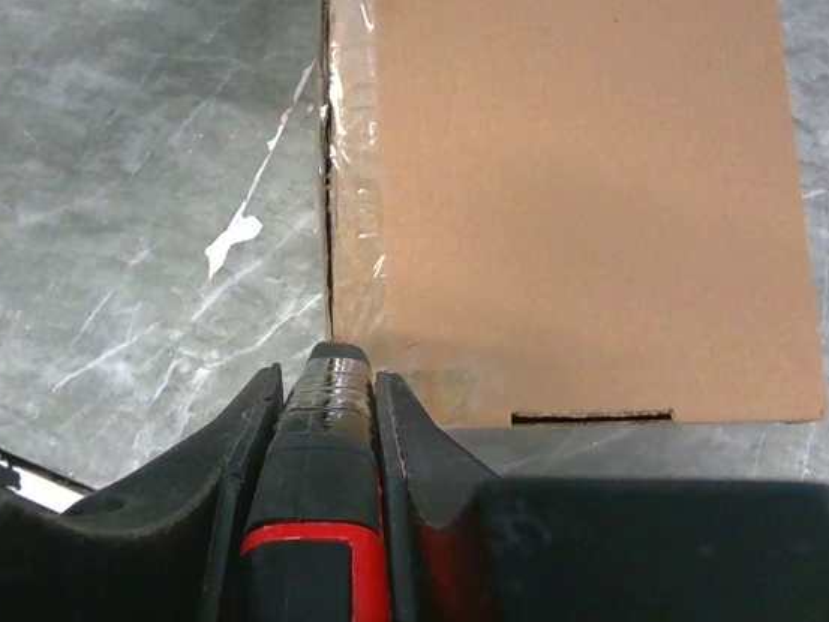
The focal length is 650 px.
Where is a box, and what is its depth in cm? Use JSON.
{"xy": [570, 264], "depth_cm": 23.8}
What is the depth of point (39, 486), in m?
0.271
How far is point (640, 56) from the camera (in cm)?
25.2
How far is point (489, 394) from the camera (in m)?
0.229
